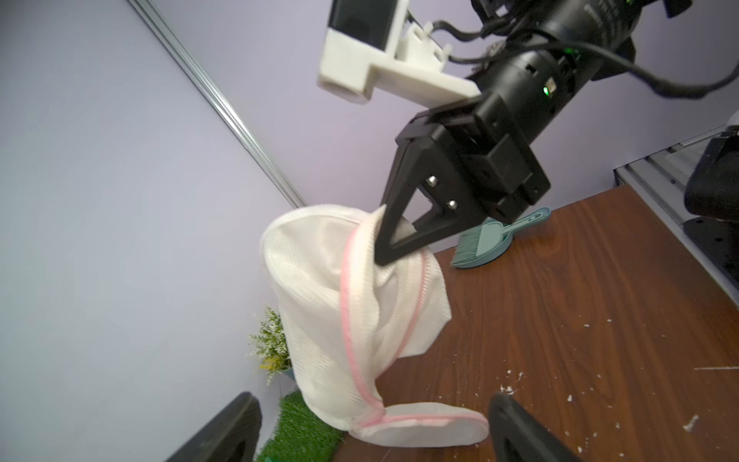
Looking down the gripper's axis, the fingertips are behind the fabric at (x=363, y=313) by 2.5in.
